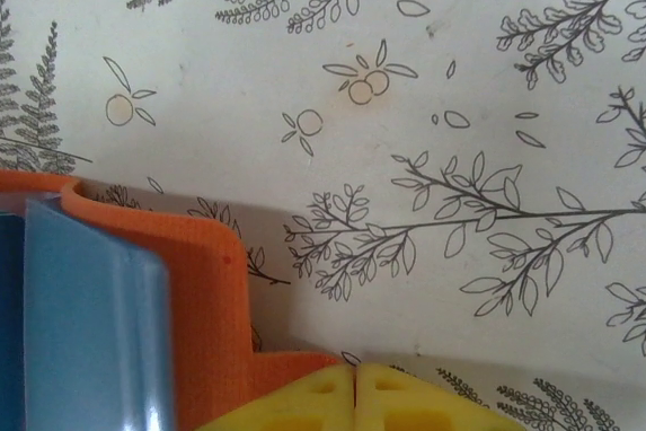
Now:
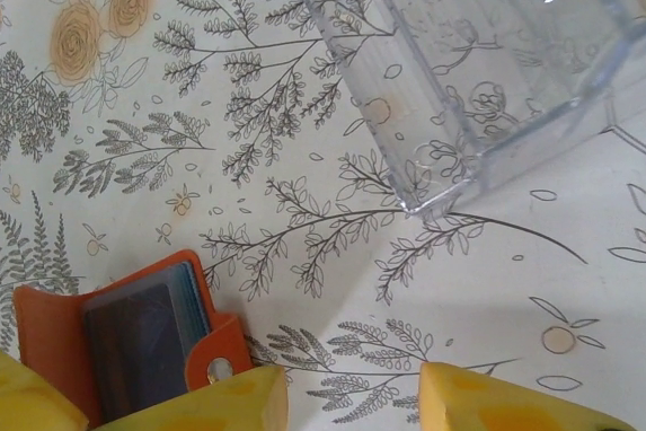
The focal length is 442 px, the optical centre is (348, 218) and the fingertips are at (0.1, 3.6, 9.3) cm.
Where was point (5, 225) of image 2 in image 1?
out of view
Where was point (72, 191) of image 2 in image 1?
out of view
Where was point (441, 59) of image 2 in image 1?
out of view
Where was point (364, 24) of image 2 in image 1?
out of view
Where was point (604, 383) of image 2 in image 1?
out of view
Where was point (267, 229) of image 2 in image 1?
[574, 191]
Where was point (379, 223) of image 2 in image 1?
out of view
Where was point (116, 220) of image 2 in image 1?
[188, 71]
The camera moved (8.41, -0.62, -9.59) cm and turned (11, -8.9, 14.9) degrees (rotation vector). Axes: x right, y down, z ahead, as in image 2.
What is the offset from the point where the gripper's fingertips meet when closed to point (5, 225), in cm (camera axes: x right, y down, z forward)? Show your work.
Same point in image 1: out of view, so can't triangulate
Estimated depth ≈ 25.1 cm
Right of the camera ≈ -19.8 cm
Down from the camera ≈ 0.4 cm
Offset = (right, down, depth) - fingertips = (-19.8, 0.4, 25.1) - (0.1, 3.6, 9.3) = (-19.9, -3.2, 15.8) cm
If I closed now, would that point be between the fingertips? no
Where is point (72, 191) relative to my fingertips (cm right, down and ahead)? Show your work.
Same point in image 1: out of view, so can't triangulate
Estimated depth ≈ 22.2 cm
Right of the camera = (x - centre x) × depth / focal length = (72 - 348) × 22.2 / 442 = -13.9 cm
Down from the camera = (y - centre y) × depth / focal length = (191 - 218) × 22.2 / 442 = -1.4 cm
Offset = (right, down, depth) - fingertips = (-13.9, -1.4, 22.2) - (0.1, 3.6, 9.3) = (-14.0, -5.0, 12.9) cm
If I closed now, would that point be between the fingertips? no
